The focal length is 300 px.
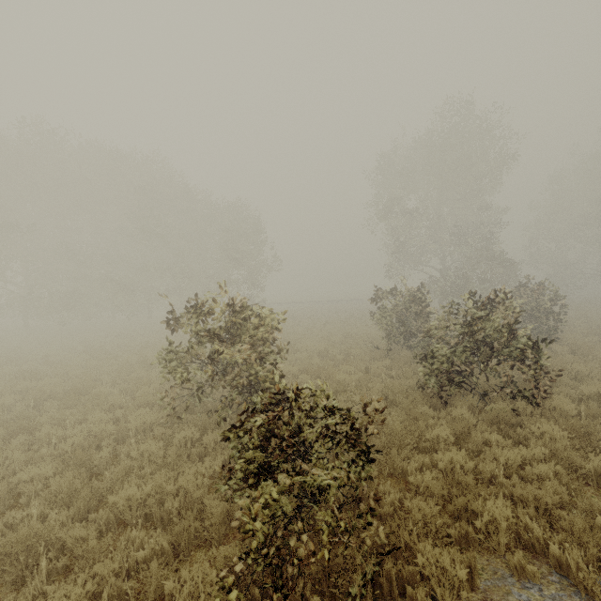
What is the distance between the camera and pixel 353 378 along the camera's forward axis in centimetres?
1026

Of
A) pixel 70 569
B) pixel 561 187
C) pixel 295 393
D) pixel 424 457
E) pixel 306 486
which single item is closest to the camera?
pixel 295 393

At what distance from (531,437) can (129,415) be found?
32.4 ft

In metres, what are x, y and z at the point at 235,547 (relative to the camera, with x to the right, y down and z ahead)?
(-0.81, 3.06, 3.72)

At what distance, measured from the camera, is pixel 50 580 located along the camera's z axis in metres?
4.03

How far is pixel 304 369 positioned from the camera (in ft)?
40.1

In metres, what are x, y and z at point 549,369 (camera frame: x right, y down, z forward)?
(8.78, 2.43, 10.59)

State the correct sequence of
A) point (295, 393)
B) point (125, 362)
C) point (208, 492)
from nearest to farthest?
1. point (295, 393)
2. point (208, 492)
3. point (125, 362)

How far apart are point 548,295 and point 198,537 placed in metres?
17.8

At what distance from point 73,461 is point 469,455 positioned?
26.2 ft

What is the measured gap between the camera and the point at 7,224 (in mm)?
20609

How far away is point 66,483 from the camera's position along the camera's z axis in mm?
5184

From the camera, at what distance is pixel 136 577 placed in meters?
4.09

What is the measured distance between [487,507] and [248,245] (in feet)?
96.1

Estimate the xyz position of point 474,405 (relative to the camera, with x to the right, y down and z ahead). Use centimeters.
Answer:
(471, 283, 812)

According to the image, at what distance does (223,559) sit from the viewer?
369 centimetres

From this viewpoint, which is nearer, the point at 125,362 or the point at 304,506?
the point at 304,506

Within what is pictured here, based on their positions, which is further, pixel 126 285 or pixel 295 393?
pixel 126 285

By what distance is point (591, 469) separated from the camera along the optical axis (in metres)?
5.42

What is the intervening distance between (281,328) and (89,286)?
27.2m

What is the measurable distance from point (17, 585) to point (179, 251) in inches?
1015

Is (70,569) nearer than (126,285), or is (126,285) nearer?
(70,569)

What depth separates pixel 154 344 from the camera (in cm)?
1836
